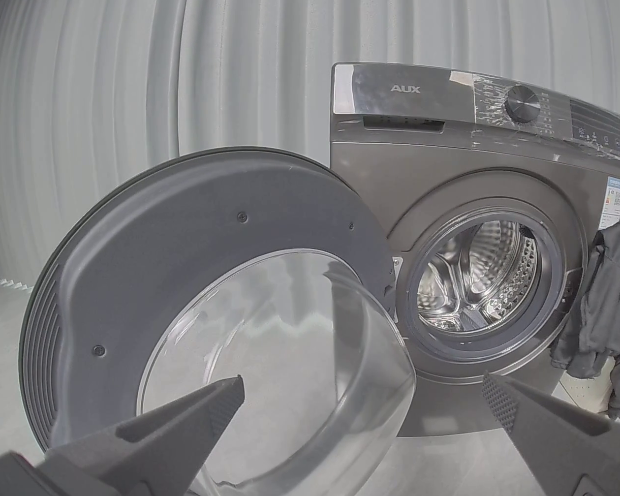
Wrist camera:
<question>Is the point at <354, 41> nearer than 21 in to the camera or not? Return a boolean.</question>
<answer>false</answer>
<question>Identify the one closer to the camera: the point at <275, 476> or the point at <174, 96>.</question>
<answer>the point at <275, 476></answer>
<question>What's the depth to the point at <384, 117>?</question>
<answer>roughly 13.5 in</answer>
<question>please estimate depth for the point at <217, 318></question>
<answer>roughly 7.7 in</answer>
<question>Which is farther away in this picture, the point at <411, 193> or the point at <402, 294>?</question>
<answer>the point at <402, 294></answer>
